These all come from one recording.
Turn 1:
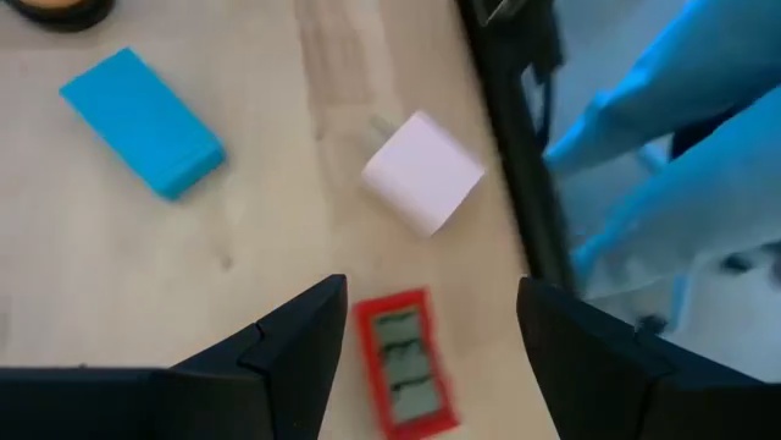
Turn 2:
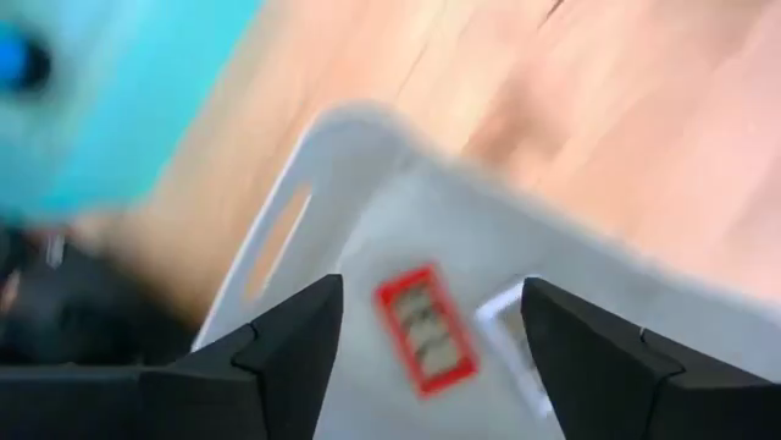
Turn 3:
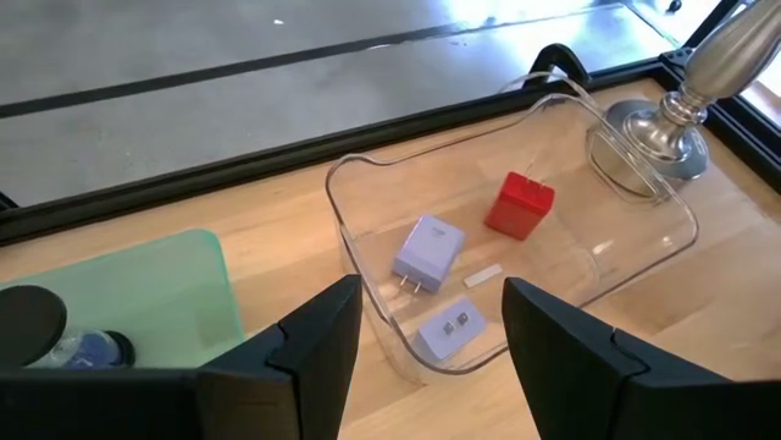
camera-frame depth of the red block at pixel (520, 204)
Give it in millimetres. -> 353 mm.
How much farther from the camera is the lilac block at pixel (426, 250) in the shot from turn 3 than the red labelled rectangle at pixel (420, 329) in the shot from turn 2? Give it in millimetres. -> 125 mm.
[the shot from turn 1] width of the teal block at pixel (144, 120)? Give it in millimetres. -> 35 mm.
